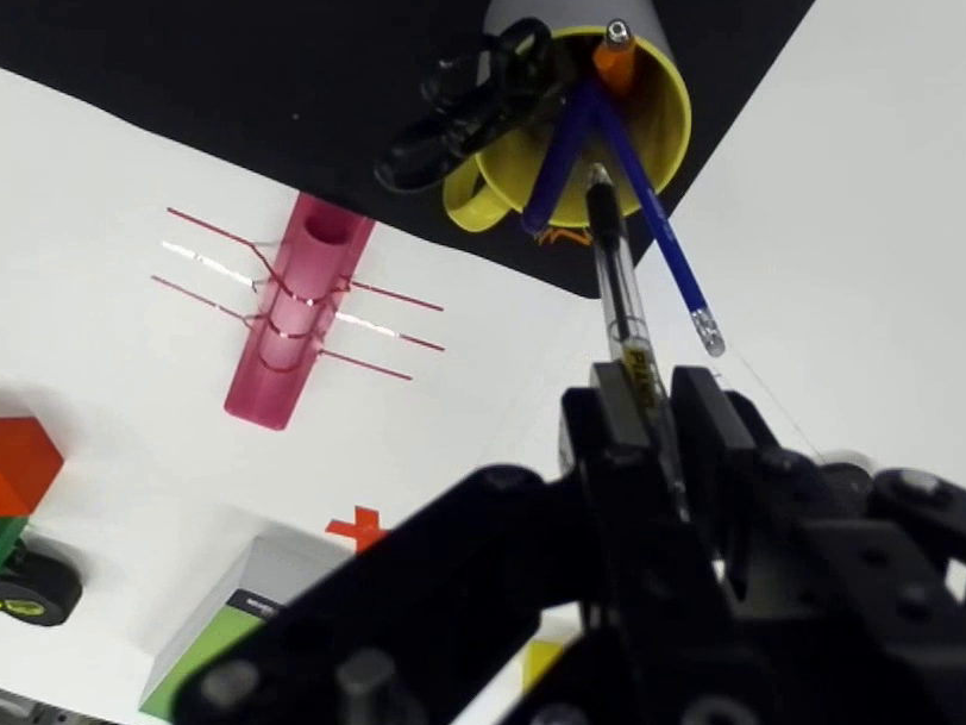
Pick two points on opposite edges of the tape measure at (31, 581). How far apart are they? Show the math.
True size ≈ 6.0 cm
Edges: (14, 618), (44, 555)
Apparent size = √((44 − 14)² + (618 − 555)²) = 70 px
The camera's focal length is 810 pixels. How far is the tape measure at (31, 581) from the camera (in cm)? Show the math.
Depth = focal length × true size ÷ apparent size = 810 × 6.0 ÷ 70 = 69.4 cm
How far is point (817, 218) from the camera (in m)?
0.431
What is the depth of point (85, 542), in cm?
66.7
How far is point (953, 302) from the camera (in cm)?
45.8
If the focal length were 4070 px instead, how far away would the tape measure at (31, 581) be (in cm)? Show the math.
Depth = focal length × true size ÷ apparent size = 4070 × 6.0 ÷ 70 = 348.9 cm
